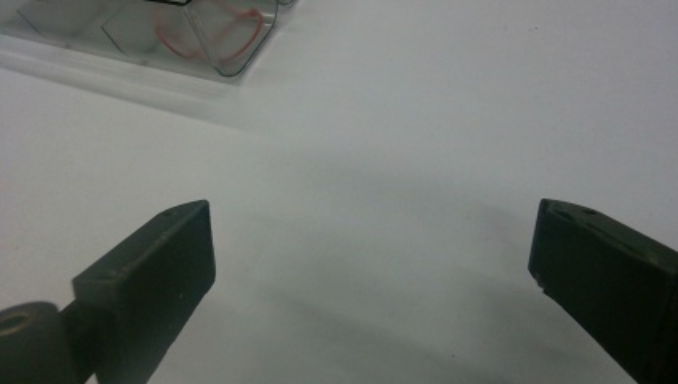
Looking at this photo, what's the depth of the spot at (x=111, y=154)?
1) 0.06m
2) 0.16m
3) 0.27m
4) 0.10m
2) 0.16m
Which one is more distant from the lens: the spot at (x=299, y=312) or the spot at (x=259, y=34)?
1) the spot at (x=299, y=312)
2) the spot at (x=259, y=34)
2) the spot at (x=259, y=34)
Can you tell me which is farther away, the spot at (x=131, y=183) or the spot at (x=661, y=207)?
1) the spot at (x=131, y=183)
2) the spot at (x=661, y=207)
1) the spot at (x=131, y=183)
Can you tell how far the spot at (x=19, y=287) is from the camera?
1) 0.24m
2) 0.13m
2) 0.13m
